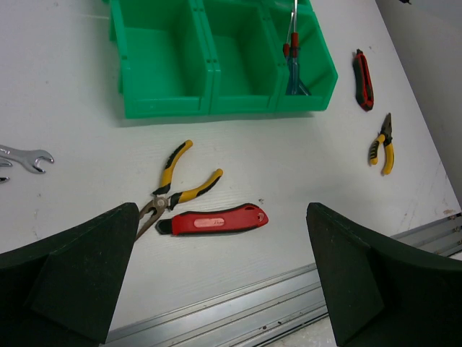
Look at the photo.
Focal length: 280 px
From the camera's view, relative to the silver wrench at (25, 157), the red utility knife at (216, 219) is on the right.
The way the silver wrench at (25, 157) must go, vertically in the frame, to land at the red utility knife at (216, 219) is down.
